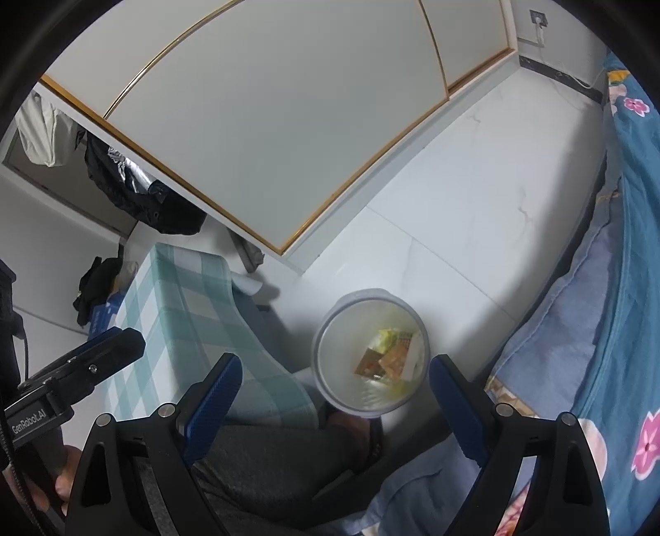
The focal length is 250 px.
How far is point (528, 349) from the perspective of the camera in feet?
0.564

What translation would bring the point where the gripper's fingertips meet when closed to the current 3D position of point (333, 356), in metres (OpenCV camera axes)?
(-0.007, 0.098, 0.343)

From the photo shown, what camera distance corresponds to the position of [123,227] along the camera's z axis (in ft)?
6.239

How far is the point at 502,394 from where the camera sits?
0.536 ft

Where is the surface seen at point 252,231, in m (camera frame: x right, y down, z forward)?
(-0.199, -0.126, 0.568)

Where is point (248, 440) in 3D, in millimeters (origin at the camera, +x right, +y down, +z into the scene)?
(-104, 182, 244)

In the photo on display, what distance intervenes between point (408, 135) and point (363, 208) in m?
0.270

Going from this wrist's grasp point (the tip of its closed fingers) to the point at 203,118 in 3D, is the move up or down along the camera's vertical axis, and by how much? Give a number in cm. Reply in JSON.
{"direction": "up", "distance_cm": 32.7}

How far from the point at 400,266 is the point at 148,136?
64.1 cm

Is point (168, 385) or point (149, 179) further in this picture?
point (149, 179)

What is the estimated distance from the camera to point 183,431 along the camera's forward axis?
0.205ft

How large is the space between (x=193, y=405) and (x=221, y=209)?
0.492 metres

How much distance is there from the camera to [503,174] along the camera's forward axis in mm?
592

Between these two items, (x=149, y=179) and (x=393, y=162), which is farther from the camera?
(x=393, y=162)

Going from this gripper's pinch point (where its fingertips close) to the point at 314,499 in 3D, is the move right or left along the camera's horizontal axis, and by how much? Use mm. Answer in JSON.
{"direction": "left", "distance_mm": 31}

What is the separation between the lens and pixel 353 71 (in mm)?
414

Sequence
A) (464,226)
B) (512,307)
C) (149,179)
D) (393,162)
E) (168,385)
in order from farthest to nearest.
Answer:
(393,162)
(464,226)
(512,307)
(149,179)
(168,385)

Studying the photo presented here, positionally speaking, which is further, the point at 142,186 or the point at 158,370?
the point at 142,186

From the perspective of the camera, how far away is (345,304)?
16.77 inches

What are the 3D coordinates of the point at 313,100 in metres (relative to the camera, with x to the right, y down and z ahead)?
(-0.049, -0.383, 0.424)

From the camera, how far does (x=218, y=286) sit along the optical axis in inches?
21.14

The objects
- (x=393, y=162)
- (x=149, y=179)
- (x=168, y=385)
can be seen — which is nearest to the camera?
(x=168, y=385)

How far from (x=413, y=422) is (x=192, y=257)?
637mm

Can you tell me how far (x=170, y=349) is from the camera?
311 mm

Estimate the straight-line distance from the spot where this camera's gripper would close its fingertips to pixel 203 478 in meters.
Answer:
0.189

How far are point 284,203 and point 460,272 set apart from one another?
1.514ft

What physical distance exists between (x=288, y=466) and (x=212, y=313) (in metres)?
0.323
